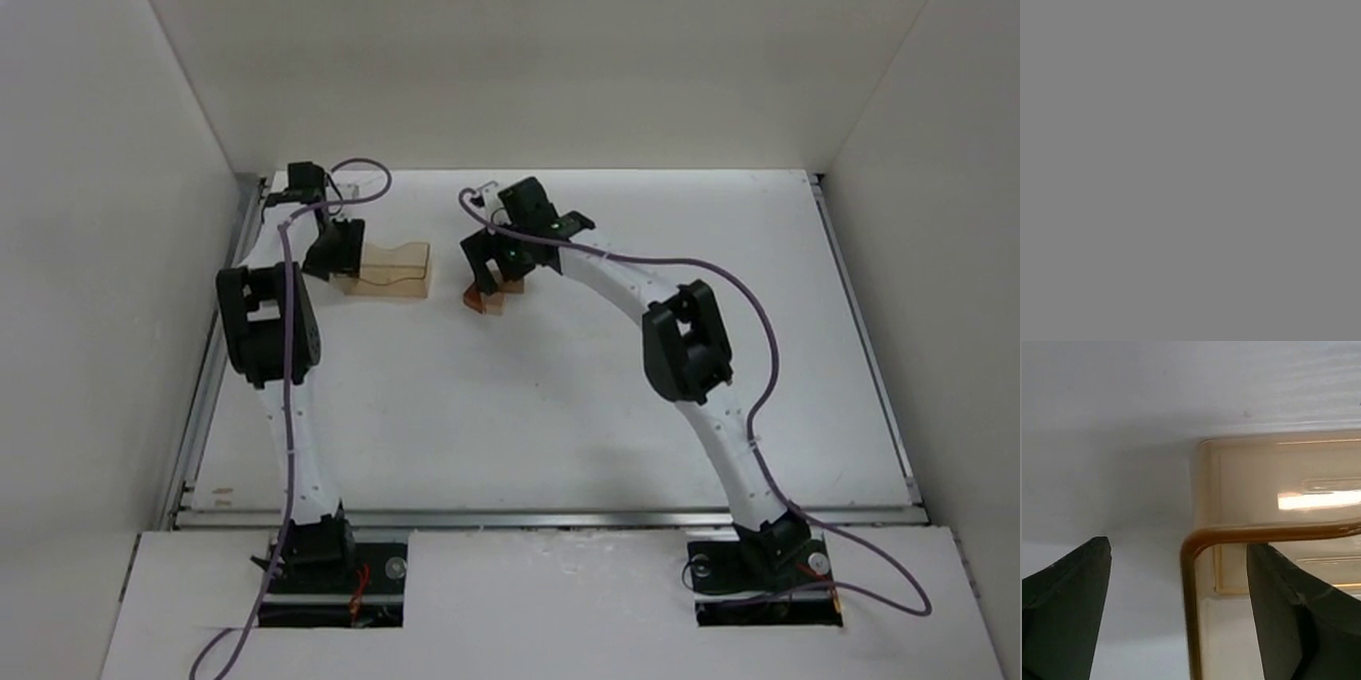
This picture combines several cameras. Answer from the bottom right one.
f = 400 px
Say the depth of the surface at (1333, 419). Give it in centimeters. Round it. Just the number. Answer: 13
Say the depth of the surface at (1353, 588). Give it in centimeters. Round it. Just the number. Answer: 16
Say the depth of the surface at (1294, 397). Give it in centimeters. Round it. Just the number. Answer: 13
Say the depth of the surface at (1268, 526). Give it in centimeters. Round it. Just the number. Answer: 15
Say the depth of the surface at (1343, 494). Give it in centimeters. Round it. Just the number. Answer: 14
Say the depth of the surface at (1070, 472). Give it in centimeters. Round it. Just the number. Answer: 14
